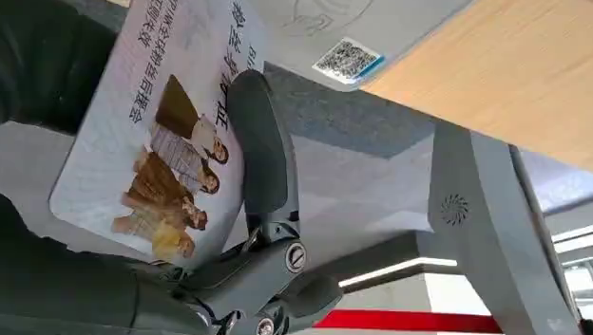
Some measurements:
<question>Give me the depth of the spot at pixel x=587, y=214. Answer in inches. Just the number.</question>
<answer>118</answer>
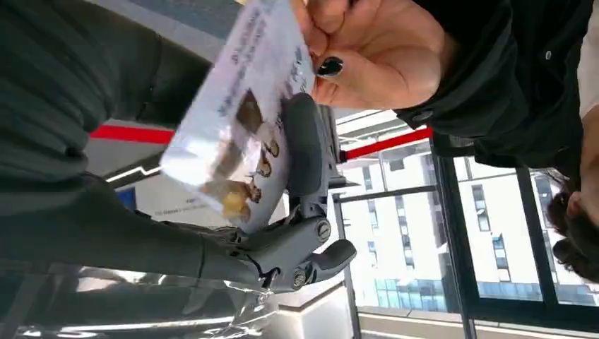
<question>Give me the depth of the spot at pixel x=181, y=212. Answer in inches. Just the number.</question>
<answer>177</answer>
